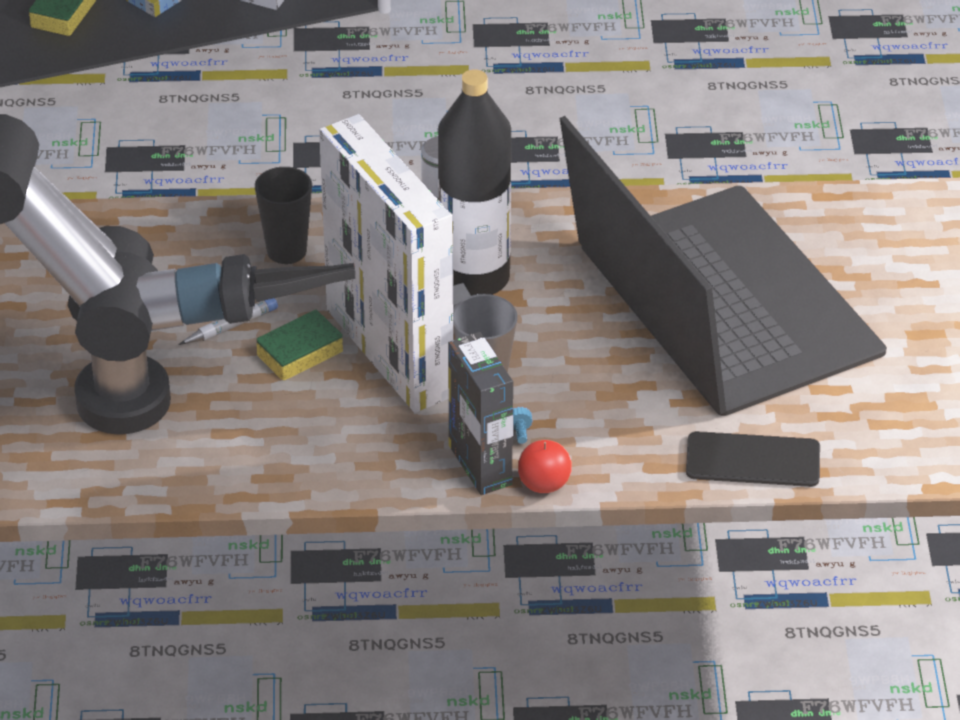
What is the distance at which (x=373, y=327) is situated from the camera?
3871 millimetres

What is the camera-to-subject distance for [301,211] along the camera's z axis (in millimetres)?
3989

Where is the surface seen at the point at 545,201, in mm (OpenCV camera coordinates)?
(83, -201, 4136)

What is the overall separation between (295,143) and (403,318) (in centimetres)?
151.5

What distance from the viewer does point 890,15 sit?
5.49 metres

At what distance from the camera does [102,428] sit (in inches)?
150.54

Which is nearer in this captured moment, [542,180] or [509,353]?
[509,353]

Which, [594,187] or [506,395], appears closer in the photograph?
[506,395]

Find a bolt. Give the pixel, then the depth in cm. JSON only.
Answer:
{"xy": [521, 423], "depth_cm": 381.7}

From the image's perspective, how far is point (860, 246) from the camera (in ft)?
13.37

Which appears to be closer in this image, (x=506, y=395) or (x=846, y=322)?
(x=506, y=395)

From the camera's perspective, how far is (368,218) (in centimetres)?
375.8

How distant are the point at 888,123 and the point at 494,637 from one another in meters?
1.28

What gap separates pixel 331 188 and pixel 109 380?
344 millimetres

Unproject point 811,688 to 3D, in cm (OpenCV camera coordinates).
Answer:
(44.9, 44.5, 441.1)

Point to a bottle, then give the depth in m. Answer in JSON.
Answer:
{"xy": [477, 186], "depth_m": 3.880}

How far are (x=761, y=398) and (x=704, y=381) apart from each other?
0.07 m

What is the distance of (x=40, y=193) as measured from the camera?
362.3 cm

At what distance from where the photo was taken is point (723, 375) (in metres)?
3.88
